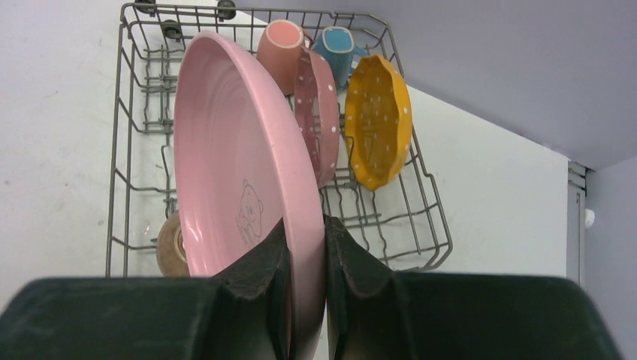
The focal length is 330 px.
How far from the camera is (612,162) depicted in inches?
25.78

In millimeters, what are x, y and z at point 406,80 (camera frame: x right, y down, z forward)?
(182, -199, 653)

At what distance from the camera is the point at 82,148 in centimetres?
48.1

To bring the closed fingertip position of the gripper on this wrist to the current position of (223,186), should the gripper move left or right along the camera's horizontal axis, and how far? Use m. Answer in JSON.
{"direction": "left", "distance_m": 0.061}

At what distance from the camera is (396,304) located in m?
0.035

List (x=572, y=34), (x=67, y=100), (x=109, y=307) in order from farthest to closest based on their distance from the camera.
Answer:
1. (x=67, y=100)
2. (x=572, y=34)
3. (x=109, y=307)

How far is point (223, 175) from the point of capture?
0.733ft

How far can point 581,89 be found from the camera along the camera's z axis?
0.541 m

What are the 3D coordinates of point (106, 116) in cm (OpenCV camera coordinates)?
(-32.9, -9.9, 50.7)

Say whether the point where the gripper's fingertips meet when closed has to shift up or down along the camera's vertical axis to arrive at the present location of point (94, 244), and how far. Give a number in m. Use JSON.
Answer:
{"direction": "down", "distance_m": 0.070}

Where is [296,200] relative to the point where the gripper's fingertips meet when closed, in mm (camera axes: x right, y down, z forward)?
(-3, -11, -45)

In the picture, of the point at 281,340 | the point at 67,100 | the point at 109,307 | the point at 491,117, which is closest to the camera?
the point at 109,307

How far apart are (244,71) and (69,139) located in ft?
1.640

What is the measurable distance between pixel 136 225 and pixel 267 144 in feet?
1.422

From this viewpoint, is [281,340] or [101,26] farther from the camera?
[101,26]

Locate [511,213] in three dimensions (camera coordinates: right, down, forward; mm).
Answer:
(359, 62, 596)

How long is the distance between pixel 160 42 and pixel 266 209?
1.760 ft

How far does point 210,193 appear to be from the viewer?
0.803 feet

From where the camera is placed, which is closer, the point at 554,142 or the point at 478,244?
the point at 478,244

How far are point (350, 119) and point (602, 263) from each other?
0.540 m

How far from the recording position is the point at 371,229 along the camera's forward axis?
52.7 cm

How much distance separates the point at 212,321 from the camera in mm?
36

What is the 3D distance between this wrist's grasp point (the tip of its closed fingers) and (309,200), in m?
0.042

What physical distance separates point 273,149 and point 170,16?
24.55 inches

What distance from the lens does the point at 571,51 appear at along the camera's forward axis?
0.493m

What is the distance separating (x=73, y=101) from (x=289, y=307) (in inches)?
22.64

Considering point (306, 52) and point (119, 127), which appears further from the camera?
point (119, 127)
